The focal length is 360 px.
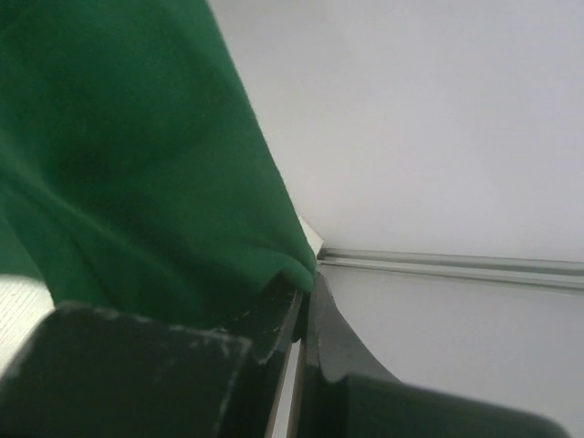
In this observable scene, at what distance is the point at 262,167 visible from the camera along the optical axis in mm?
130

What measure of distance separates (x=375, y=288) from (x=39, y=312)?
0.468 meters

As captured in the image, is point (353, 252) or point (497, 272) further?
point (353, 252)

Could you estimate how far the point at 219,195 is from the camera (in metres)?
0.135

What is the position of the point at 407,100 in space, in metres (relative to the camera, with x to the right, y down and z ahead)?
(0.103, -0.128, 0.352)

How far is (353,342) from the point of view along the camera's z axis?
0.080 meters

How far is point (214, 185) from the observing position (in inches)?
5.25

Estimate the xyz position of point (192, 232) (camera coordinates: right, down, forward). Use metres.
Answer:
(-0.045, 0.001, 0.141)

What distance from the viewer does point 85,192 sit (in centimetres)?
14.6

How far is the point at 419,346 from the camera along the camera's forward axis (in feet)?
1.650

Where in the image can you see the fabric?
(137, 165)

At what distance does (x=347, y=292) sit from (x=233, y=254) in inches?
19.93

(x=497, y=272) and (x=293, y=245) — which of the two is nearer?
(x=293, y=245)

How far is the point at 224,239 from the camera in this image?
5.57 inches

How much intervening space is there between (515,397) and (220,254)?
1.399 feet

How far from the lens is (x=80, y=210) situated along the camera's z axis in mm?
146

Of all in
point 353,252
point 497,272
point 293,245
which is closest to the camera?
point 293,245

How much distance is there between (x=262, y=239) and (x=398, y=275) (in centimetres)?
48.8
